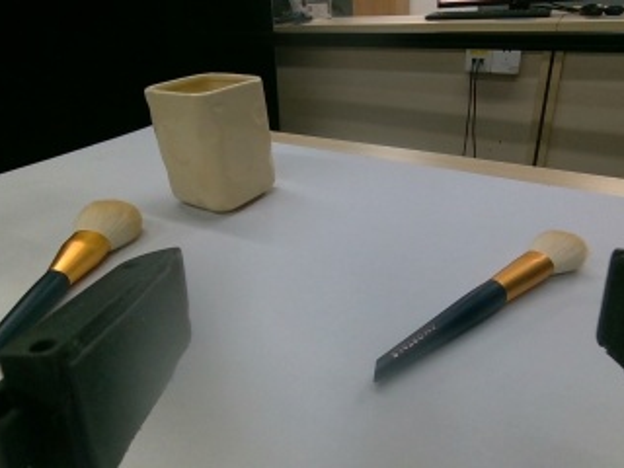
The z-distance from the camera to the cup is 0.34m.
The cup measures 0.10m across.
